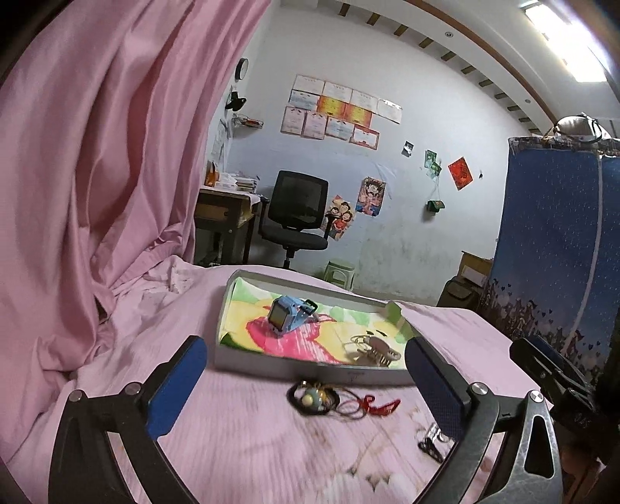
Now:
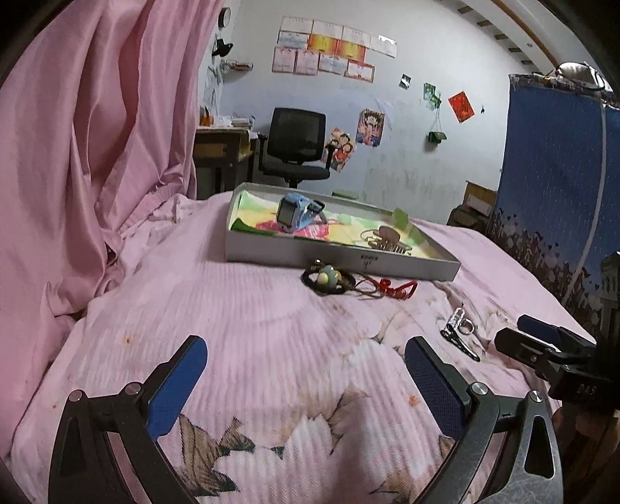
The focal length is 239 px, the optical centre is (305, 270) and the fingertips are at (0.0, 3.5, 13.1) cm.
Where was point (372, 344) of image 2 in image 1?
[345, 478]
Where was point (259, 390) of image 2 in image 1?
out of view
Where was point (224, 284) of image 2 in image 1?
[212, 402]
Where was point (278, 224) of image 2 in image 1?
[269, 324]
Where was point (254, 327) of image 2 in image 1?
[239, 455]
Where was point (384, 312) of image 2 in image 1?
[363, 437]
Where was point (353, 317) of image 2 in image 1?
[332, 448]
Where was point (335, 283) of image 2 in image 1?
[319, 405]
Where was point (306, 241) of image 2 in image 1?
[294, 361]
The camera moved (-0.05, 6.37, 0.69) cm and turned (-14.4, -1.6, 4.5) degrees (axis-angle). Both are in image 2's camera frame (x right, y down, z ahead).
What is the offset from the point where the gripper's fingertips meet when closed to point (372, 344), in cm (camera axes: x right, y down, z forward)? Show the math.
Same point in image 1: (345, 478)
Lens distortion: too large to triangulate
Estimated depth ≈ 15.1 cm
Right of the camera ≈ 4.4 cm
Down from the camera ≈ 5.0 cm
From the fingertips = (right, down, depth) - fingertips = (4.4, 5.0, 15.1) - (0.0, 3.5, 13.1) = (4.4, 1.5, 2.0) cm
Is that point where the fingertips would close? no
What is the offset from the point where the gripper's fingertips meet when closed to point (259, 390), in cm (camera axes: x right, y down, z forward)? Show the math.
Same point in image 1: out of view, so can't triangulate
Estimated depth ≈ 11.3 cm
Right of the camera ≈ -2.5 cm
Down from the camera ≈ 6.4 cm
From the fingertips = (right, down, depth) - fingertips = (-2.5, 6.4, 11.3) - (0.0, 3.5, 13.1) = (-2.5, 2.9, -1.8) cm
Is that point where the fingertips would close? no
